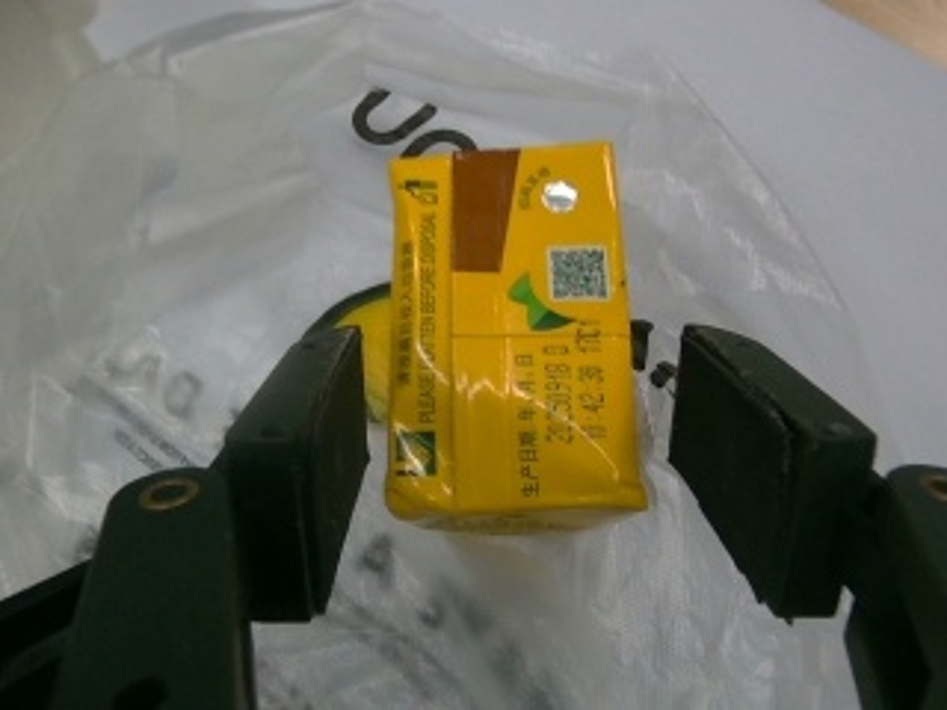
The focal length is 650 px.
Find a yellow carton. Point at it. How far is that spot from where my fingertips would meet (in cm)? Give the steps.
Where the fingertips would meet: at (535, 392), depth ≈ 11.2 cm
Yellow carton: at (513, 439), depth ≈ 10.1 cm
Forward = object depth - fingertip depth = 10.1 - 11.2 = -1.1 cm
Right of the fingertips ≈ -0.4 cm
Down from the fingertips ≈ 0.7 cm
Straight-line distance = √(forward² + right² + down²) = √((-1.1)² + (-0.4)² + 0.7²) = 1.4 cm
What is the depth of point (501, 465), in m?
0.10
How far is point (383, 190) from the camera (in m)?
0.23
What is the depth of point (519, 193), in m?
0.11
